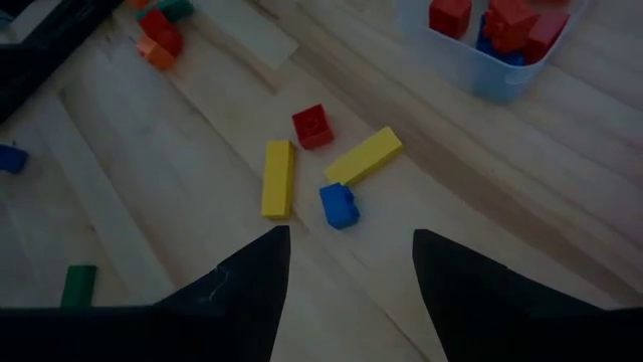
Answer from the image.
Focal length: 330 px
Q1. Estimate the red cube's real width, not how big it looks in the image.
A1. Probably around 0.032 m.

Q2. How far from the red cube located at (x=313, y=125) is the small blue block located at (x=340, y=204)?
A2. Estimated: 0.088 m.

Q3. For this photo, is the small blue block or the red cube closer to the camera?
A3. The small blue block is the nearer one.

